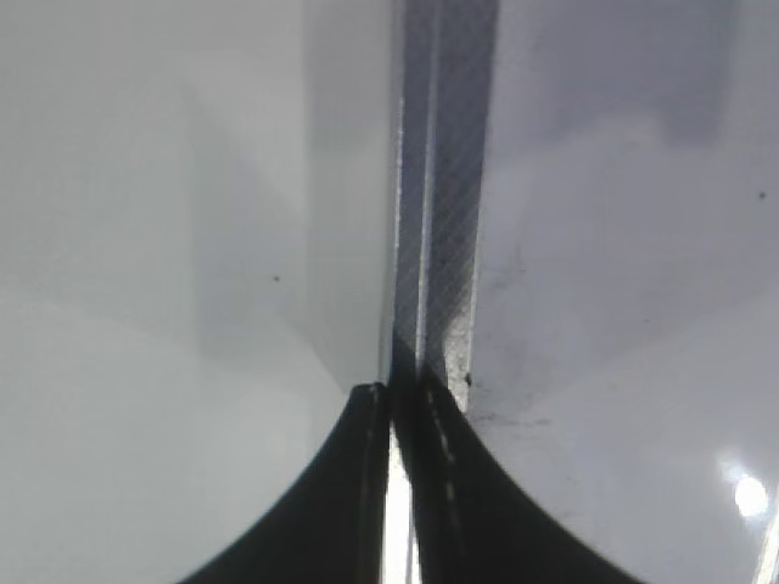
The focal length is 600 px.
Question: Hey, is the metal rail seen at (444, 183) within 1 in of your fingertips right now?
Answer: no

